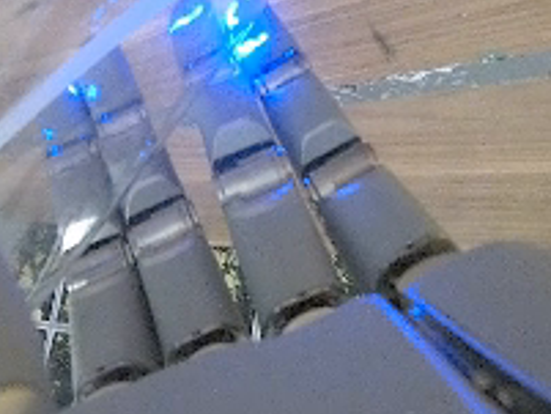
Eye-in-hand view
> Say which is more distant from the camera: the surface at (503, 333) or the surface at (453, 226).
The surface at (453, 226)
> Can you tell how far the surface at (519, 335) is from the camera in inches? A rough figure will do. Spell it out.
Three inches
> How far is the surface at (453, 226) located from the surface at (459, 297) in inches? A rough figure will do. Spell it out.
Fifteen inches
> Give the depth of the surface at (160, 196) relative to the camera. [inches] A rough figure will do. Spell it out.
Five inches
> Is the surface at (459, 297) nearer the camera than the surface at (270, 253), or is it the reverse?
The surface at (459, 297)
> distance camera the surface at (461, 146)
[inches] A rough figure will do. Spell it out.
Thirteen inches
